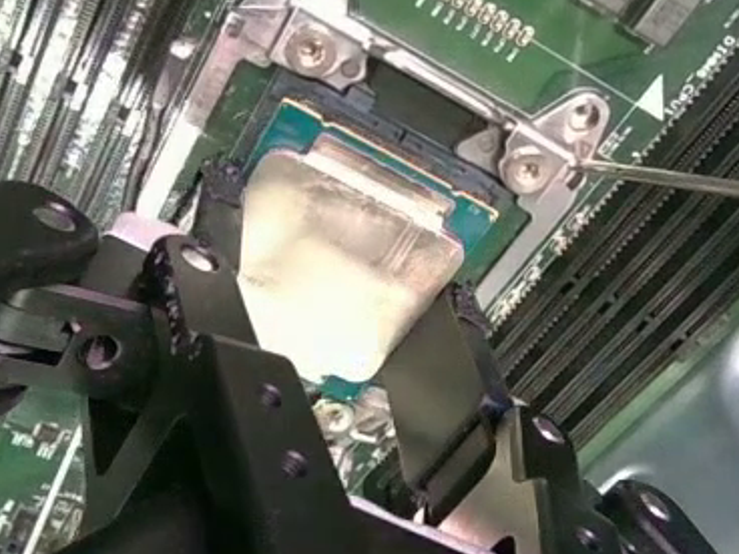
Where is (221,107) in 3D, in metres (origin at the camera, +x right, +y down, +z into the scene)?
(-0.027, -0.031, 0.145)

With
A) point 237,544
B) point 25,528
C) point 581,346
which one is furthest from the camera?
point 25,528

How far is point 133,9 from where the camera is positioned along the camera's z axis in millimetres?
135

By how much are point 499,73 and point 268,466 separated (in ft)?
0.317

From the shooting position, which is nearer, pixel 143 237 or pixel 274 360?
pixel 274 360

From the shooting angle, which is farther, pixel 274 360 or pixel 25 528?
pixel 25 528

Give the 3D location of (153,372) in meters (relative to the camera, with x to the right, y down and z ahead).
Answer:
(-0.028, 0.012, 0.099)

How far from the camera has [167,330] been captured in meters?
0.098

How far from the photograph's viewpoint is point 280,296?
150mm

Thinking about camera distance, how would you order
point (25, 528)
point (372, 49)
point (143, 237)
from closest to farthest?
point (143, 237) < point (372, 49) < point (25, 528)

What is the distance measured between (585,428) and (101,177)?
0.126 metres

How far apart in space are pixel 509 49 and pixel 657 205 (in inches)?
1.79

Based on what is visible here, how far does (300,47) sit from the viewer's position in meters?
0.138

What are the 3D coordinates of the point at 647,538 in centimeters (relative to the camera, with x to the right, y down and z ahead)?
(3.7, 3.5, 10.9)

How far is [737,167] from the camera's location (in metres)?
0.162

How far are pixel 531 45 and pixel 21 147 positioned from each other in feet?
0.312

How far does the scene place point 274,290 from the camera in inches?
5.87

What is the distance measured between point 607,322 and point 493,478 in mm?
76

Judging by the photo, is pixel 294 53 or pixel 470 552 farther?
pixel 294 53

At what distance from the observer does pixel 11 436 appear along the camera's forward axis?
18.6 centimetres

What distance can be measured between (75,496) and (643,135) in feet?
0.521

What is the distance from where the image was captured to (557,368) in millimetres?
185

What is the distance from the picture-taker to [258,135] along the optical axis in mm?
144
